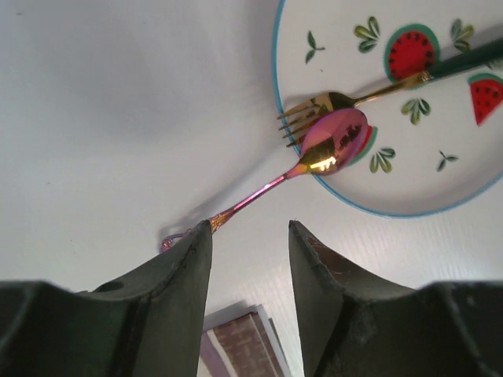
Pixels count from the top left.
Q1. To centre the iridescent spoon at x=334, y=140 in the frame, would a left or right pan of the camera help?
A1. Right.

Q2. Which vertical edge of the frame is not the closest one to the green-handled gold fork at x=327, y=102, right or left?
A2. Left.

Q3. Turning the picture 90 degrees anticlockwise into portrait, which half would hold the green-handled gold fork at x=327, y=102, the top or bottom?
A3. Top.

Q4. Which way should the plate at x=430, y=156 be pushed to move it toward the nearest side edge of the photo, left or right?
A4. Right.

